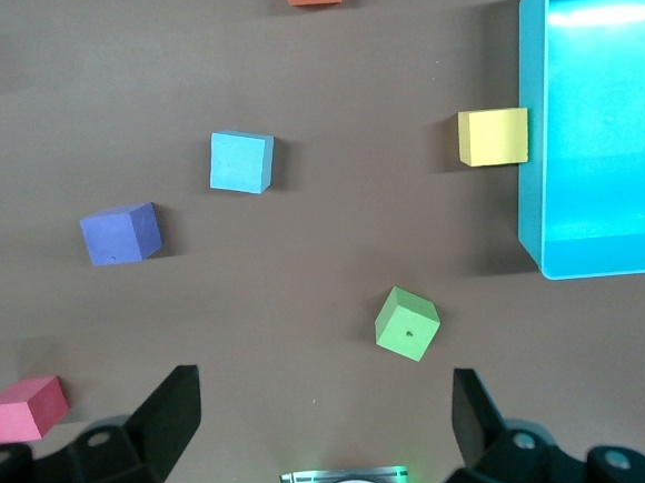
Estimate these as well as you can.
Question: Sweeping a ruler's edge bottom-to-top across the picture, which object does it meet first, the resting block at (406, 322) or the blue block at (122, 235)?
Options: the blue block | the resting block
Answer: the resting block

Question: Sorting the blue block at (122, 235) and the resting block at (406, 322) by pixel x in descending order, which comes first, the blue block at (122, 235) or the resting block at (406, 322)?
Options: the blue block | the resting block
Answer: the resting block

Question: Which side of the resting block at (406, 322) is the inner side, facing the blue block at (122, 235), in the image, left or right?
Options: right | left
Answer: left

